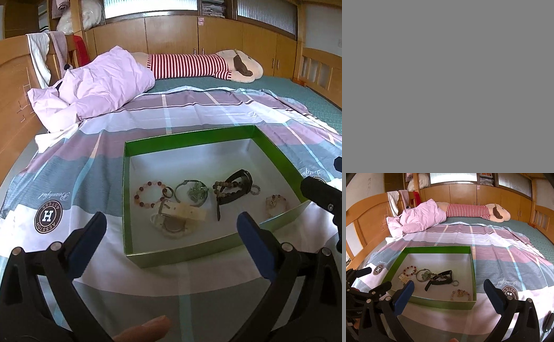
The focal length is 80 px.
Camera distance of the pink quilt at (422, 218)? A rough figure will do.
~24 in.

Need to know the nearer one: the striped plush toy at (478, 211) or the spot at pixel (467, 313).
The spot at pixel (467, 313).

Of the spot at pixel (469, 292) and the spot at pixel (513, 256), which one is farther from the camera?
The spot at pixel (513, 256).

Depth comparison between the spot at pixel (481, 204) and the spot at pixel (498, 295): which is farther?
The spot at pixel (481, 204).

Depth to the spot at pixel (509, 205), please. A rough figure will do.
~32 in.

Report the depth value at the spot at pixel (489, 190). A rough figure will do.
~31 in.

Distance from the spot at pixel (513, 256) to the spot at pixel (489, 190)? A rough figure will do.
~41 in.

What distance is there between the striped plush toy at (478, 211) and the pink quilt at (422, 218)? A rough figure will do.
~25 in.

